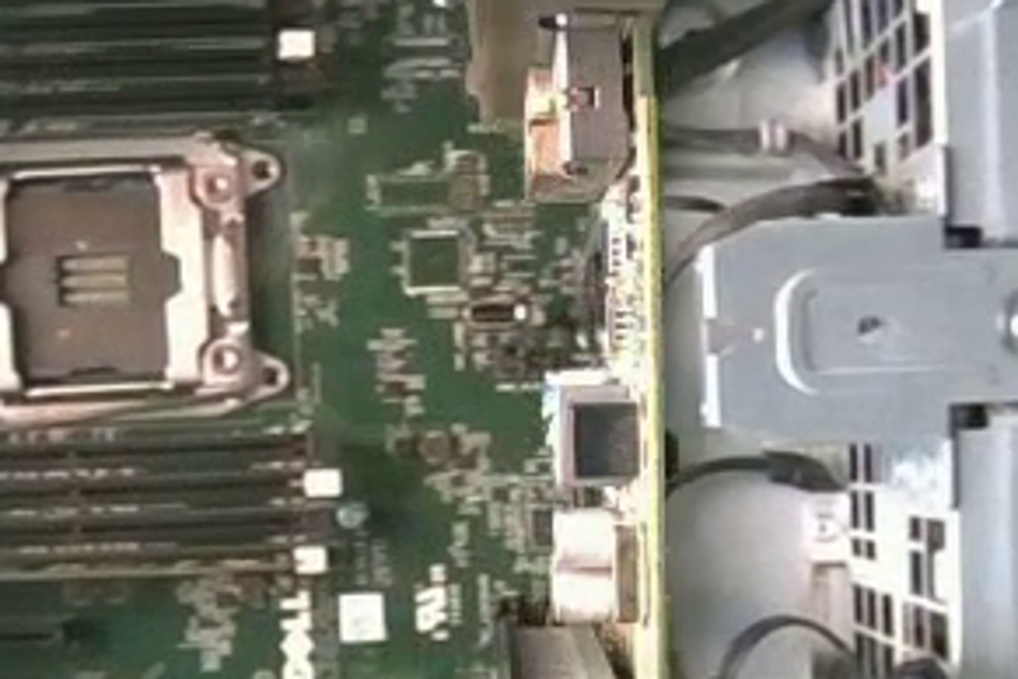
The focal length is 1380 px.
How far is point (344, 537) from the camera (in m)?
0.376
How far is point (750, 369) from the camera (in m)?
0.300
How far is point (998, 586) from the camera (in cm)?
30.6
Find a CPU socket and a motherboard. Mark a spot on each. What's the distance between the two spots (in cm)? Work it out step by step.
CPU socket: at (85, 264), depth ≈ 37.1 cm
Motherboard: at (99, 411), depth ≈ 37.1 cm
Offset across the image ≈ 4.0 cm
Depth offset = 37.1 − 37.1 = 0.0 cm
Straight-line distance = √(offset across the image² + depth offset²) = √(4.0² + 0.0²) = 4.0 cm
